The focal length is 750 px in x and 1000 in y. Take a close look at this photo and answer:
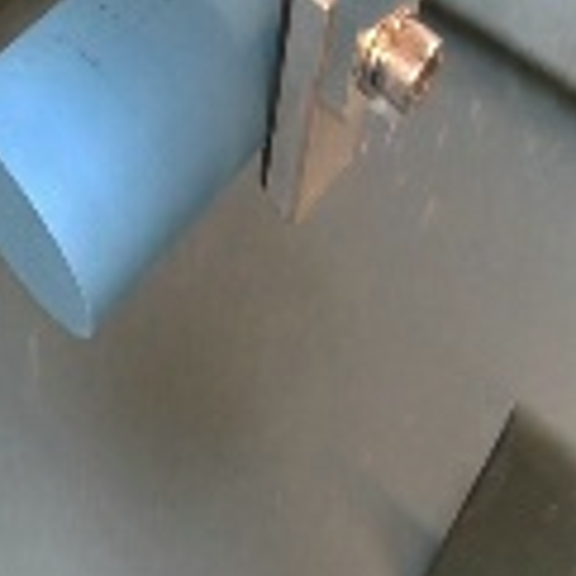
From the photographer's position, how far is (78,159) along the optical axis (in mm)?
116

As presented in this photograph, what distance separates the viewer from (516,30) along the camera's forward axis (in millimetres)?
284

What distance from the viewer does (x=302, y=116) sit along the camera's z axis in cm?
12.8

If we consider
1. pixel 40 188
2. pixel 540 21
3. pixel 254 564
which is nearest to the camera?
pixel 40 188

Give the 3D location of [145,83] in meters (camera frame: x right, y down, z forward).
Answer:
(-0.024, -0.026, 0.123)

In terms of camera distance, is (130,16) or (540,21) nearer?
(130,16)

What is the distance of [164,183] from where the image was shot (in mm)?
125

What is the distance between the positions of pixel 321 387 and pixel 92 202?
0.12 meters

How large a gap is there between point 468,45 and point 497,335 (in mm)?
96

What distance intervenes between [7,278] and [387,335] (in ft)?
0.39

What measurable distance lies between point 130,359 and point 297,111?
111 millimetres

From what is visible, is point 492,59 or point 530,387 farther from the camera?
point 492,59

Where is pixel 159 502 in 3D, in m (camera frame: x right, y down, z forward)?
(-0.035, 0.044, 0.204)

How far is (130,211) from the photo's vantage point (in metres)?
0.12

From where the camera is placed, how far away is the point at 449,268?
251 mm

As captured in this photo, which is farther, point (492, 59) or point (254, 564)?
point (492, 59)

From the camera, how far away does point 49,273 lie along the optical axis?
0.12 m

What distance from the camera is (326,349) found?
232mm

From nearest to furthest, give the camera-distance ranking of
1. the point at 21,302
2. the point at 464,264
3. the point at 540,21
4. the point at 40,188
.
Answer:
1. the point at 40,188
2. the point at 21,302
3. the point at 464,264
4. the point at 540,21

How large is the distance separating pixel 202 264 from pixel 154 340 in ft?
0.09

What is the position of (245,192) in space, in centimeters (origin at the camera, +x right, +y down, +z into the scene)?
(-1.5, -2.4, 25.3)

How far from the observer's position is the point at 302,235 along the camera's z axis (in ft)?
0.81
